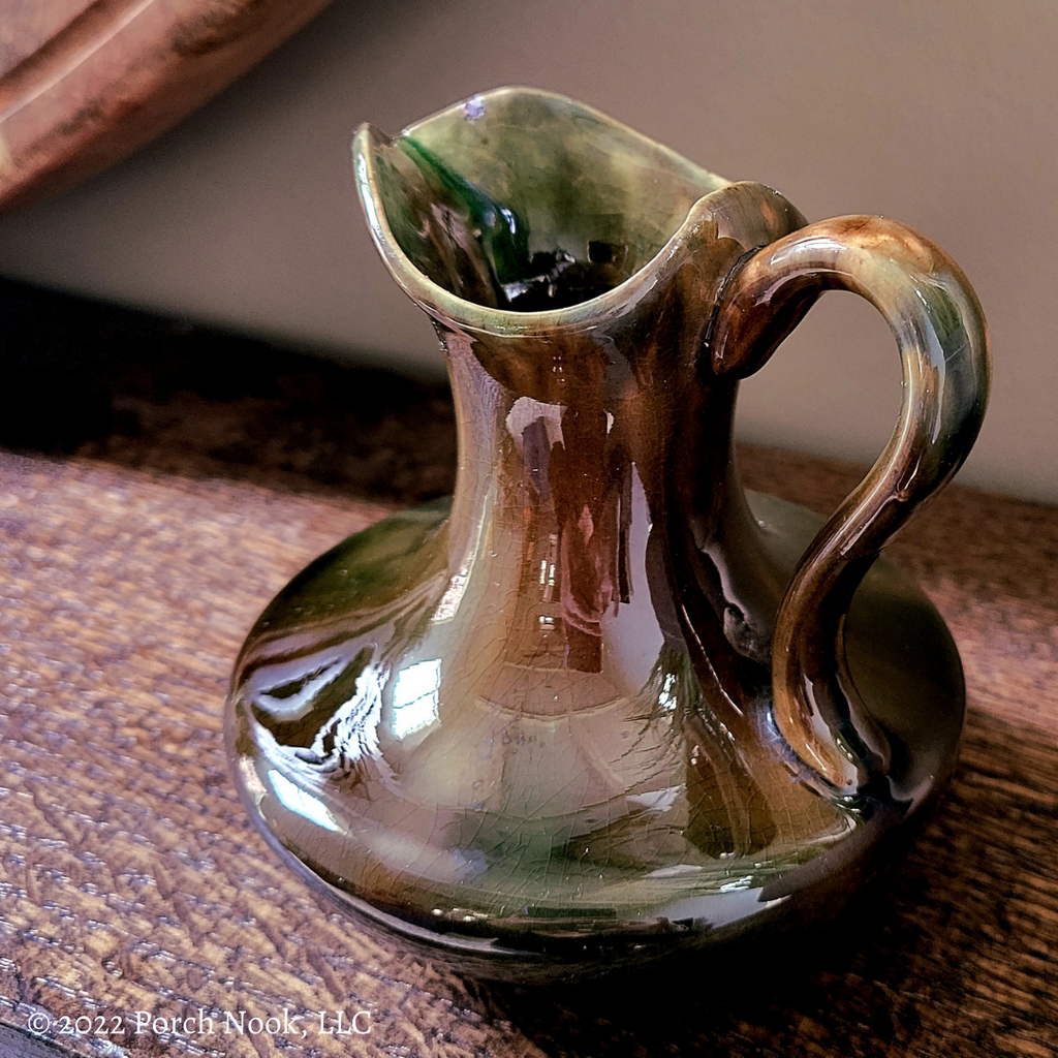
1. what is distance of the curved pitcher handle to the camera
Measure in m. Tell me briefly.
Estimated at 0.215 m.
2. Tell me the distance from the viewpoint to the glazed ceramic jug. Measure in m. Tell me briefly.
0.241 m, roughly.
3. What is the direct line distance between the glazed ceramic jug at (610, 571) and the curved pitcher handle at (895, 475)? Measure in m. Tell me briefly.
Estimated: 0.049 m.
4. Please tell me the depth of the spot at pixel (765, 16) as seen from the camera. Measure in m. Answer in a sentence.
The camera is 0.354 m from the spot at pixel (765, 16).
5. What's the distance from my viewpoint to the spot at pixel (283, 760)? Measure in m. Tell me briefly.
0.254 m or so.
